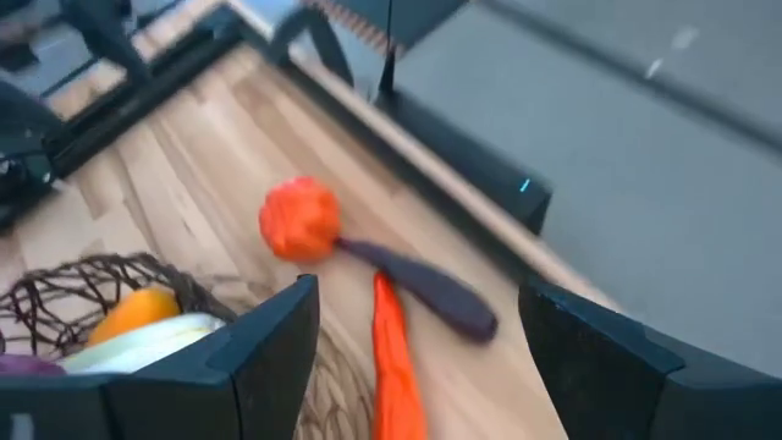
Q: lateral offset of the pepper seen at x=299, y=219 from the end effector's fingertips.
a. right by 4 in
b. left by 4 in
b. left by 4 in
Determine the axial distance between the fingertips and the pepper seen at x=299, y=219.
a. 6 in
b. 4 in
c. 9 in
c. 9 in
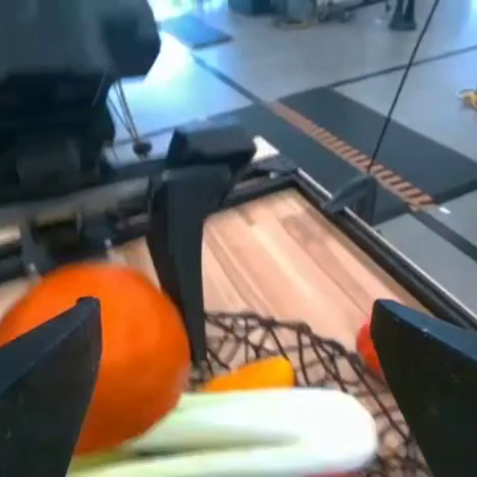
Determine the axial distance between the fingertips and the pale green leek stalk seen at x=245, y=424.
a. 5 in
b. 3 in
c. 1 in
a. 5 in
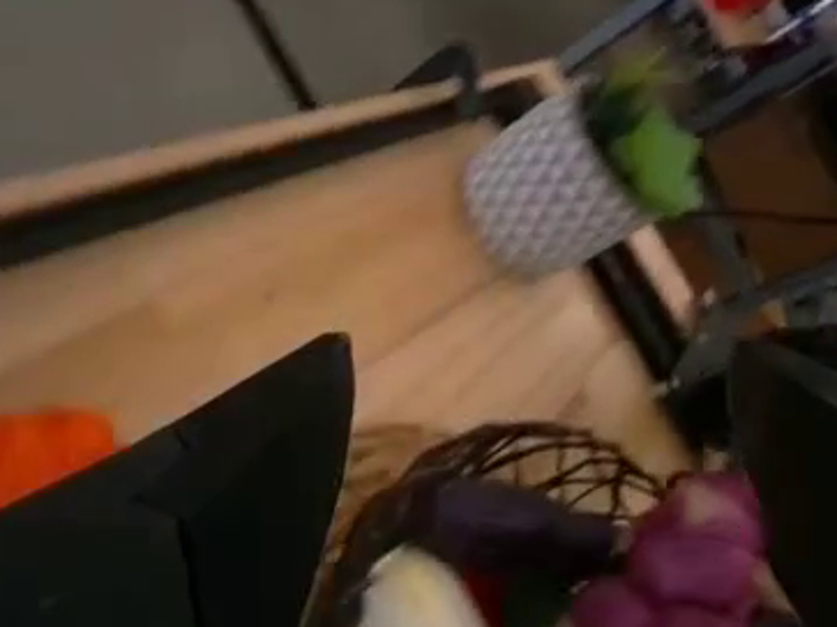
Determine the axial distance between the fingertips and the orange pepper seen at x=10, y=459.
a. 5 in
b. 2 in
c. 9 in
a. 5 in
